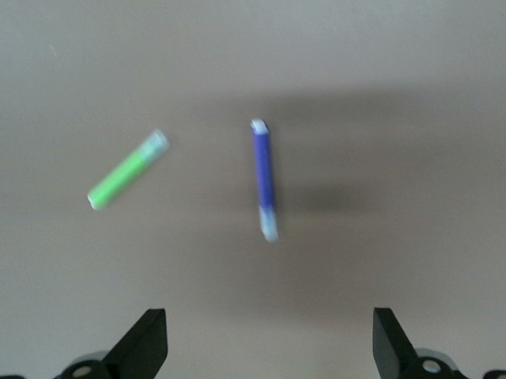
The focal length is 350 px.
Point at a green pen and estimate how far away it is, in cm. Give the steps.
Location: (128, 170)
Edge pixels: (120, 162), (135, 178)
Size in pixels = √((135 − 120)² + (178 − 162)²) = 22 px
Actual size ≈ 2.5 cm
Distance from the camera = focal length × actual size / size in pixels = 350 × 2.5 / 22 = 39.8 cm
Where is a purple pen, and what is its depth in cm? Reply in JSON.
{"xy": [263, 177], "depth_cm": 37.2}
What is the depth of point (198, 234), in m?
0.42
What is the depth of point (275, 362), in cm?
48.2
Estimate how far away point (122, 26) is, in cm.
33.8
